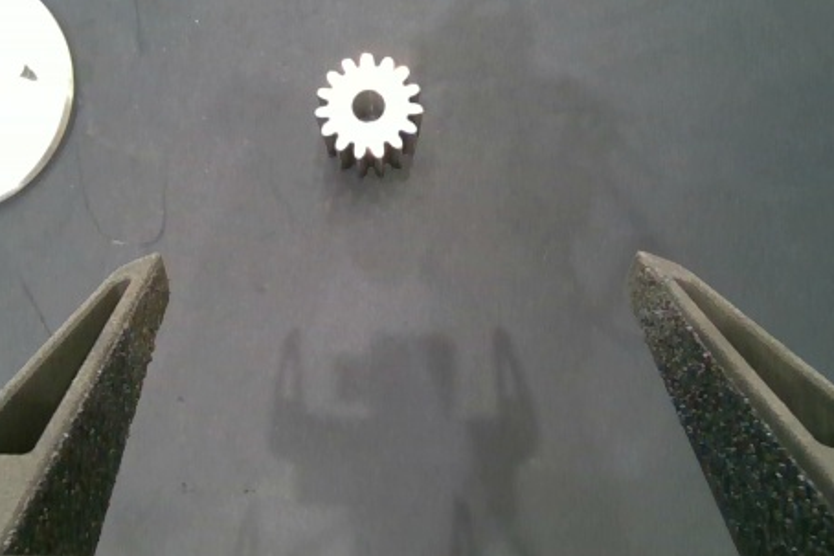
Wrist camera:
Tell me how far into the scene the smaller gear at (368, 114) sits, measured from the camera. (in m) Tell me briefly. Maybe 0.297 metres.
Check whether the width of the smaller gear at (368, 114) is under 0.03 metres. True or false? false
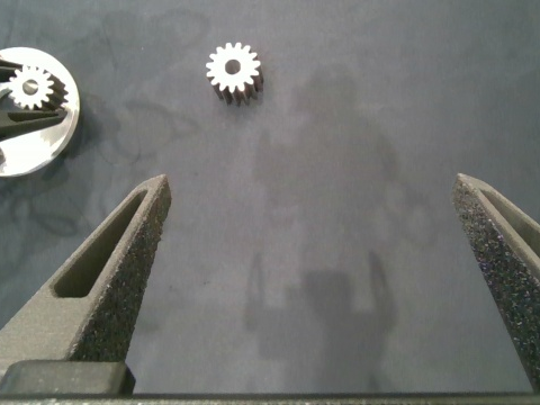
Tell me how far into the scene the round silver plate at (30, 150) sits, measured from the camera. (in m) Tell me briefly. Maybe 0.364 metres.
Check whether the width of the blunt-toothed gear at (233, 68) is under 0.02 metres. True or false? false
